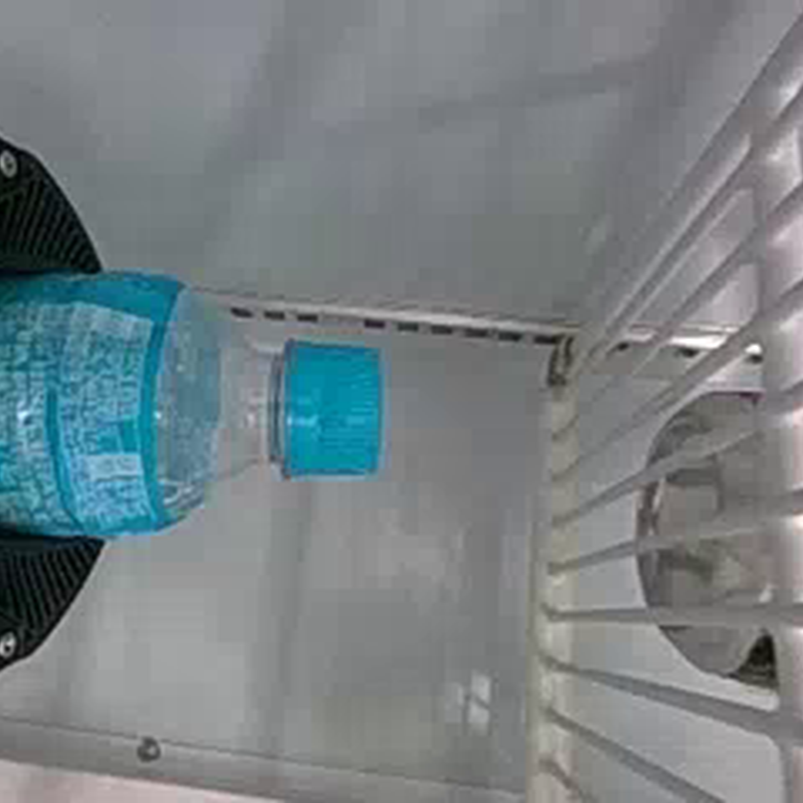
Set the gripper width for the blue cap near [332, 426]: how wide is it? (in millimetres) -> About 21mm.
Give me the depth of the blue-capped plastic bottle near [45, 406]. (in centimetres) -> About 14.5cm.
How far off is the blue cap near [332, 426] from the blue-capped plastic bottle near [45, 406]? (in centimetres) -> About 6.1cm.
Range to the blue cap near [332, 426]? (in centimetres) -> About 16.6cm.
